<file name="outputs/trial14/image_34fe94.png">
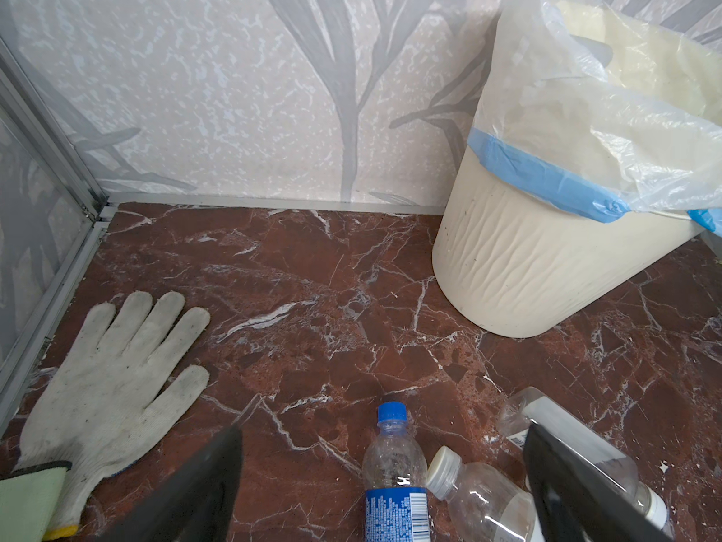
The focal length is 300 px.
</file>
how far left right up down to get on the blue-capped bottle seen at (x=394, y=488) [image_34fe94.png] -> right: 1 cm; down: 19 cm
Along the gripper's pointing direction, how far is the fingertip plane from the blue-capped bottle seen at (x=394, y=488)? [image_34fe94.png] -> 9 cm
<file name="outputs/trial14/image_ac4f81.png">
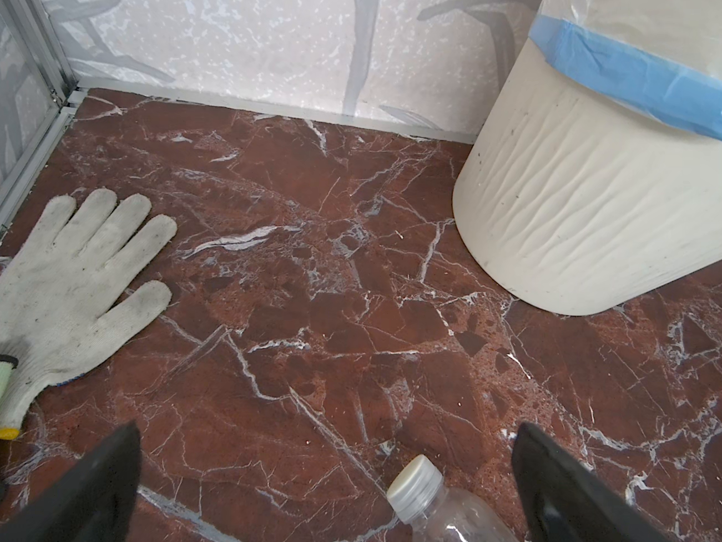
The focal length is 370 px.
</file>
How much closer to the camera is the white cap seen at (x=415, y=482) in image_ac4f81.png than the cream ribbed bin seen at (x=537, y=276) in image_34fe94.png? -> 6 cm
